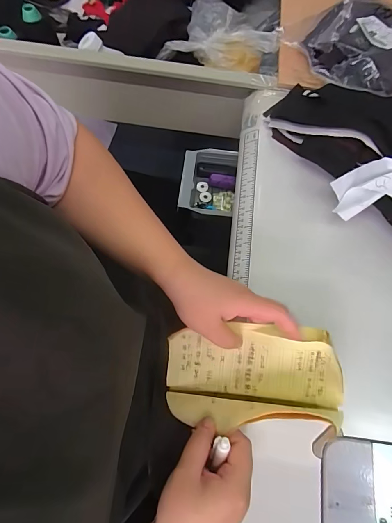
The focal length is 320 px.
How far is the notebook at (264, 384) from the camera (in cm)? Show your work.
Edge pixels: (166, 380), (343, 380)
Actual span ~ 18.9 cm
Span in the image = 343 - 166 = 177 px
Distance from the camera = focal length * actual span / span in the image = 320 * 18.9 / 177 = 34.2 cm
